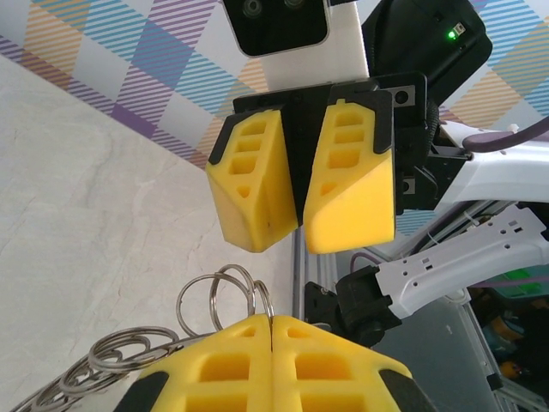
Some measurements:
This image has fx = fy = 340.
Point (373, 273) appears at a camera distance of 46.5 cm.
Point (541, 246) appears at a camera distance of 35.7 cm.
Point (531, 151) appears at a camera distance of 28.2 cm.
